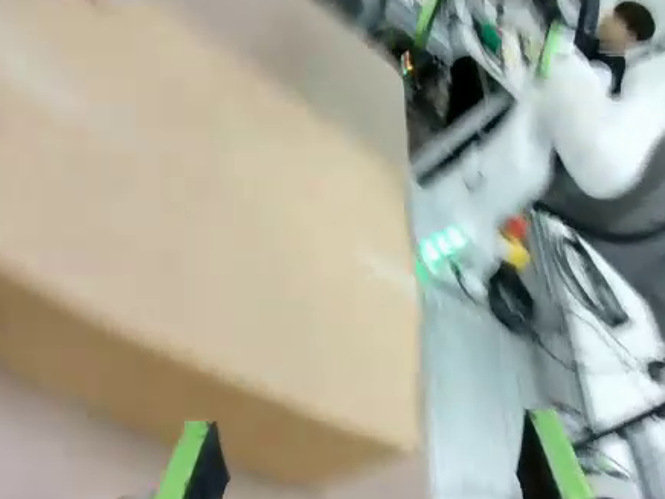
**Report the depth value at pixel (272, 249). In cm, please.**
Approximately 32.5 cm.

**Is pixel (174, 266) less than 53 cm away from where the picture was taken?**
Yes.

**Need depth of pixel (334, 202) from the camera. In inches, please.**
Approximately 15.4 in.

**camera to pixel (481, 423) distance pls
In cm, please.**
Approximately 79.4 cm.

